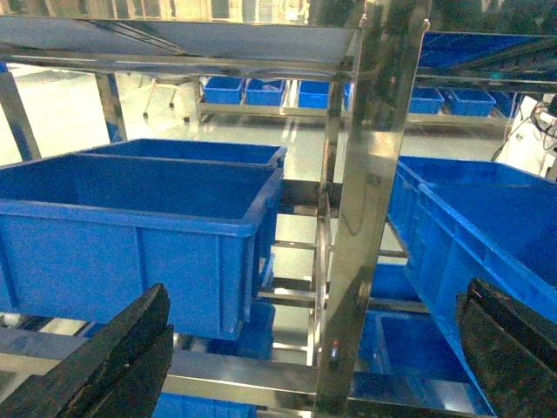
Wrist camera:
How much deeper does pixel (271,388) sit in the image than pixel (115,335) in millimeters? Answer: I'd say 337 millimetres.
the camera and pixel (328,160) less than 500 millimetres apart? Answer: no
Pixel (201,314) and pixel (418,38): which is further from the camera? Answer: Pixel (201,314), I'd say.
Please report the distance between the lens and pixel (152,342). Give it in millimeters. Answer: Depth: 89 millimetres.
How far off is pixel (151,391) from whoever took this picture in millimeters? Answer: It's roughly 90 millimetres from the lens.
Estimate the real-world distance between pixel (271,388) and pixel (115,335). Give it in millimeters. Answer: About 381 millimetres apart.
